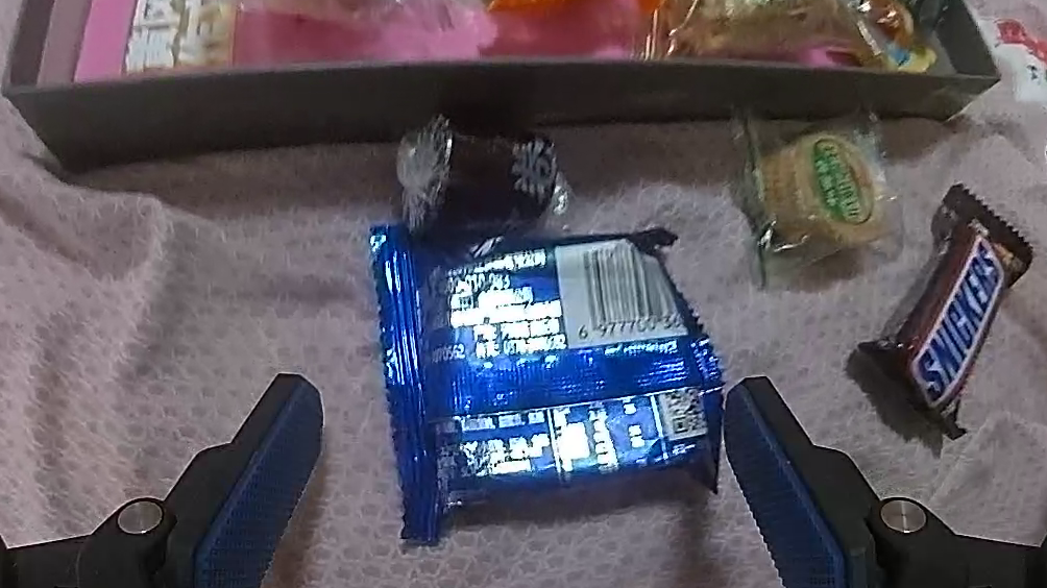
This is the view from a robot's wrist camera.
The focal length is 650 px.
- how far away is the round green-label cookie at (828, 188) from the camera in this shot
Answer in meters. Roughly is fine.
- 0.16 m
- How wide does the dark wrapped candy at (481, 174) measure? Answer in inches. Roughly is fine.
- 1 in
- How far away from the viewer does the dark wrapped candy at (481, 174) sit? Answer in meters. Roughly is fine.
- 0.14 m
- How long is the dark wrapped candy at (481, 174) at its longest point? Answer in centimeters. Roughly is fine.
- 4 cm
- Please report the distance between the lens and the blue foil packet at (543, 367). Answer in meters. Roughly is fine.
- 0.12 m
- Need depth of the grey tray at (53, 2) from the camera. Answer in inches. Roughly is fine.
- 5 in
